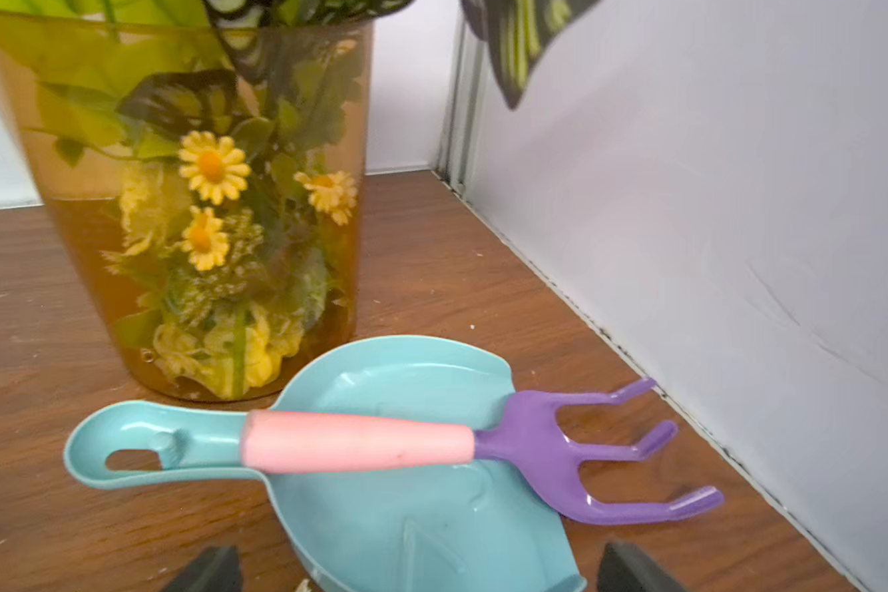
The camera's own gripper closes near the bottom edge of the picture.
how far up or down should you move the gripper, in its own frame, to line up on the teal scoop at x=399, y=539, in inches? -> Down: 3.2 inches
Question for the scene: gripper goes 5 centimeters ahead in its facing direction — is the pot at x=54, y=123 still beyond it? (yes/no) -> Yes
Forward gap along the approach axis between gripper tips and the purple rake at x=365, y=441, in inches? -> 3.8 inches
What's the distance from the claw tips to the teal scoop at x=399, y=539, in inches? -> 4.2 inches
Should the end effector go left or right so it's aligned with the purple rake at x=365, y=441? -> Left
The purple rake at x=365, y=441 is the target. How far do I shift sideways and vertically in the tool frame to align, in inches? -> Left: 0.7 inches, down: 2.0 inches
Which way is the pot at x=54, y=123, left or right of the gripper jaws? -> Left
